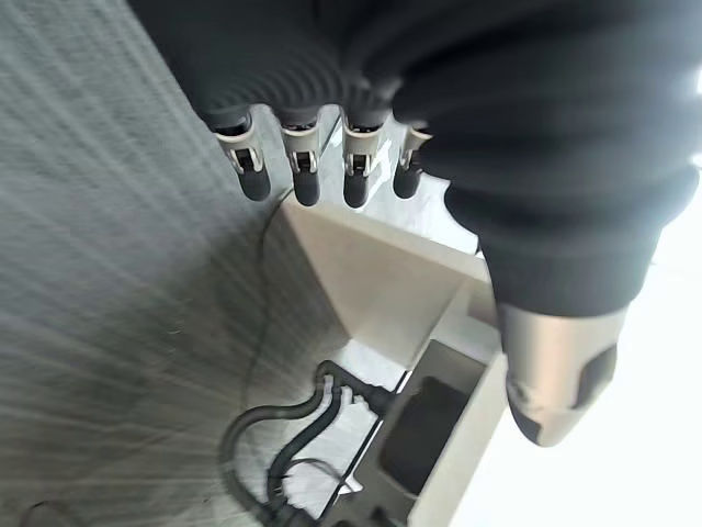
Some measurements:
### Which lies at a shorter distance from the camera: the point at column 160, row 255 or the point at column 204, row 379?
the point at column 160, row 255

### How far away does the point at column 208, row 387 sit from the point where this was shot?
1087mm

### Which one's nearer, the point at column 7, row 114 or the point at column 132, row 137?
the point at column 7, row 114

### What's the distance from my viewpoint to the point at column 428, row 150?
69mm

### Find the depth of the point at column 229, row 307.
1021mm

